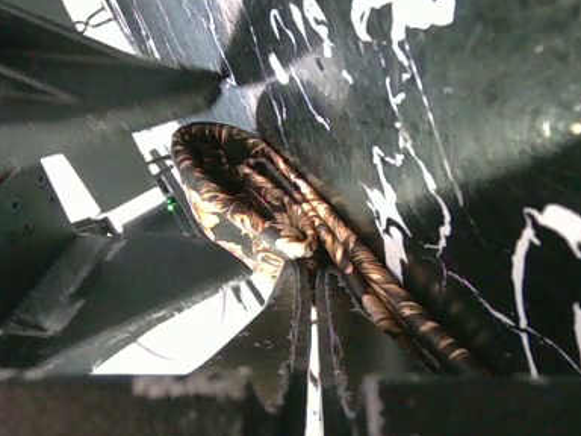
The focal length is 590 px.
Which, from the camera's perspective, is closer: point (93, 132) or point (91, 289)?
point (93, 132)

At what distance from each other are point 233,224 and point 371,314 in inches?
2.05

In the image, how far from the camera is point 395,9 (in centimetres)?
6.5

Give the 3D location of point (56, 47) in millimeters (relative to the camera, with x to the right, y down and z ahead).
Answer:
(-55, -40, 141)

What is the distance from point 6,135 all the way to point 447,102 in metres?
0.098

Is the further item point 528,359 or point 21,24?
point 21,24

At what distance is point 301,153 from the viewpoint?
131 millimetres

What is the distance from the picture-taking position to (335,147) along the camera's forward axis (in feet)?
0.359

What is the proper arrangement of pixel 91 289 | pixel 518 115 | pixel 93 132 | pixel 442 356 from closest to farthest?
1. pixel 518 115
2. pixel 442 356
3. pixel 93 132
4. pixel 91 289

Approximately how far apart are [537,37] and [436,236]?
0.044 metres

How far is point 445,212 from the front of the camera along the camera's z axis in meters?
0.080

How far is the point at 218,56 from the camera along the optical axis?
15.6 cm

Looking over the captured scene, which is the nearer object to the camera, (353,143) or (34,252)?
(353,143)

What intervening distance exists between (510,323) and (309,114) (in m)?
0.054

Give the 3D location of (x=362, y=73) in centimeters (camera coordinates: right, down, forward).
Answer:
(1.0, -2.0, 8.2)

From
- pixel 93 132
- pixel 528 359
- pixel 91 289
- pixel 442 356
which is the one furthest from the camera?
pixel 91 289

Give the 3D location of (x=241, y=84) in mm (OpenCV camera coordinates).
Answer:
(-12, -34, 150)

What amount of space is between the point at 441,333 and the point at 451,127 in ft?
0.158

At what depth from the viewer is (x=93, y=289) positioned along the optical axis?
0.198m

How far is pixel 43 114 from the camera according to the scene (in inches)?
5.13

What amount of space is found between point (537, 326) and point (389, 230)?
3.6 cm

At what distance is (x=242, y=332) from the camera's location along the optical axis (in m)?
0.101

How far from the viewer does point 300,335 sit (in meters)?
0.100
